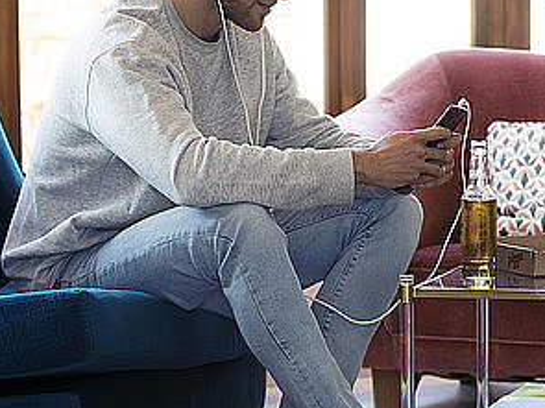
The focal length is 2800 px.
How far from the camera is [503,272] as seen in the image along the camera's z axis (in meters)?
4.15

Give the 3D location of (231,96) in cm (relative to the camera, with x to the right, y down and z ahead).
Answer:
(-7, -17, 454)

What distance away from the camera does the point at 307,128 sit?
4736 mm

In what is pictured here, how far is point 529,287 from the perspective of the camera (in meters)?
3.90

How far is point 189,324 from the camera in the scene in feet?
14.2

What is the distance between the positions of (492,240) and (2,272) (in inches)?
43.3

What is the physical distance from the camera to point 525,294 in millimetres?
3845

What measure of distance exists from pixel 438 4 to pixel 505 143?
1647 mm

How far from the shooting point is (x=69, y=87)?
427cm

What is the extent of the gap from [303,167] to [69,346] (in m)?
0.46

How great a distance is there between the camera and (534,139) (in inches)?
241

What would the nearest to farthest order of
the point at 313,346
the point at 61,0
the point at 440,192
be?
the point at 313,346 < the point at 440,192 < the point at 61,0

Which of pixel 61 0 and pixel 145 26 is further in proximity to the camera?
pixel 61 0

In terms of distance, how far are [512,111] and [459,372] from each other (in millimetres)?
961

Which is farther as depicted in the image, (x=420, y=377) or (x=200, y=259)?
(x=420, y=377)

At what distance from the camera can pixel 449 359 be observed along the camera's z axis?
220 inches

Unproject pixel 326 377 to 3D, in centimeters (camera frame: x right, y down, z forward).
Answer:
(8, 25, 403)

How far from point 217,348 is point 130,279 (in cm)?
39

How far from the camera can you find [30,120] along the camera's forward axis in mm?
7407

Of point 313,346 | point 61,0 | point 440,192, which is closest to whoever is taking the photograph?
point 313,346

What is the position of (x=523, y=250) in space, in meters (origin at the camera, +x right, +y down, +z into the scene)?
(0.36, 0.07, 4.05)

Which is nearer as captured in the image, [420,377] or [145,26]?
[145,26]

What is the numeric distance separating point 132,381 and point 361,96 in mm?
3617
